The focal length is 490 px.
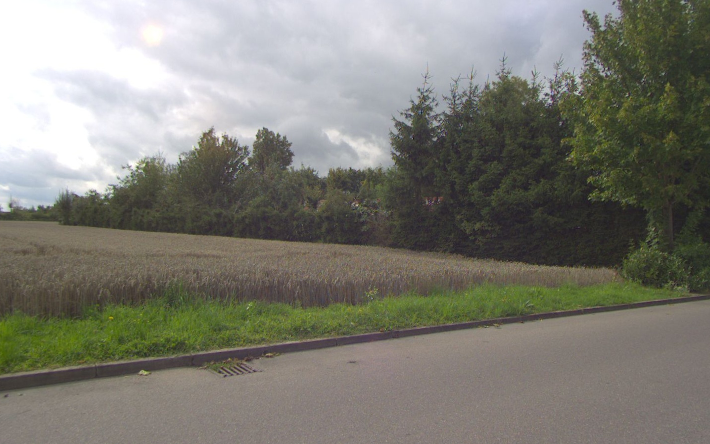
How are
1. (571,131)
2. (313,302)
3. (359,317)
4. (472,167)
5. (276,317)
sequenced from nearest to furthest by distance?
(276,317) → (359,317) → (313,302) → (571,131) → (472,167)

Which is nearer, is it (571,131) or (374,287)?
(374,287)

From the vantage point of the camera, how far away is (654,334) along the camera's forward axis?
782cm

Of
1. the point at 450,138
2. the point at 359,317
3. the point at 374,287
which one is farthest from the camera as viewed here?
the point at 450,138

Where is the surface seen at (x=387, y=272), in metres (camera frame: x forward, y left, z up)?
(9.95, -0.63, -0.99)

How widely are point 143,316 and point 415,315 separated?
413 centimetres

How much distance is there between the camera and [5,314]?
17.7 feet

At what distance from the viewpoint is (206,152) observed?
47.1m

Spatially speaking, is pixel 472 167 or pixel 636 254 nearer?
pixel 636 254

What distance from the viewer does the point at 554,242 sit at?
21.2 metres

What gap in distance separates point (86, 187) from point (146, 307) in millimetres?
75830

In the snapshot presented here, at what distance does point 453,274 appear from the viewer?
11.4 metres

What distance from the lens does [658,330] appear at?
27.0 feet

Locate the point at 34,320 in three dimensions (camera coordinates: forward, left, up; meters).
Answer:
(5.50, 3.84, -1.13)

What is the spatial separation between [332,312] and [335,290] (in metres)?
1.47

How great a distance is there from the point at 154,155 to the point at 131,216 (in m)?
9.26

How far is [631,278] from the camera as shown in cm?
1473

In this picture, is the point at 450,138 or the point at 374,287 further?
the point at 450,138

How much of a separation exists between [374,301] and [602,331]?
141 inches

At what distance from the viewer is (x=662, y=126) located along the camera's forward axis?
47.8ft

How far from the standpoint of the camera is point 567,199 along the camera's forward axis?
20453 mm

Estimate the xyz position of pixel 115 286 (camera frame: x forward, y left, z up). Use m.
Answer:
(6.58, 3.37, -0.87)

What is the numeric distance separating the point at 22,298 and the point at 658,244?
56.1 feet
